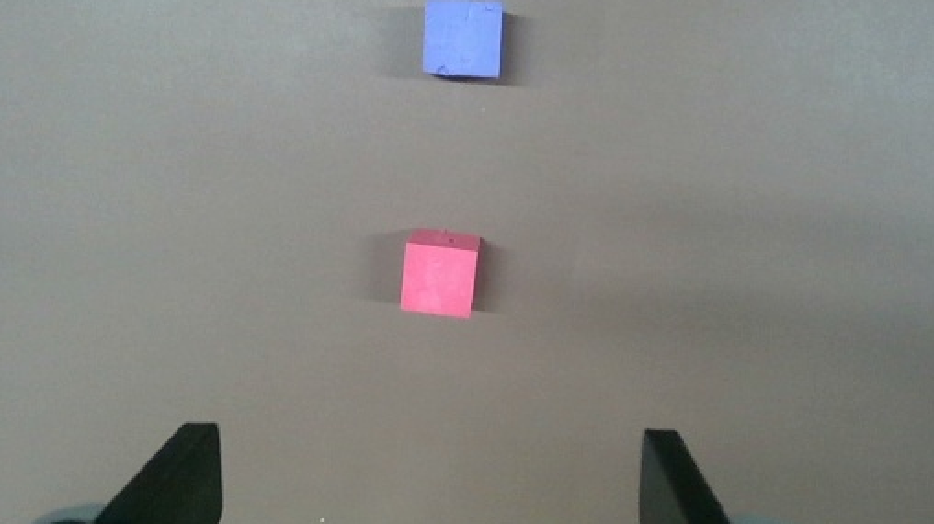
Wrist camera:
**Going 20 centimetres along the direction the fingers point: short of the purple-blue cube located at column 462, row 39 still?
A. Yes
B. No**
A

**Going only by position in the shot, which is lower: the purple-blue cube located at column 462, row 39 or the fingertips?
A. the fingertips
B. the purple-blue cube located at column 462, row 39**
A

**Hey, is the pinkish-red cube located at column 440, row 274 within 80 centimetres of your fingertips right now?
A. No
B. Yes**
B

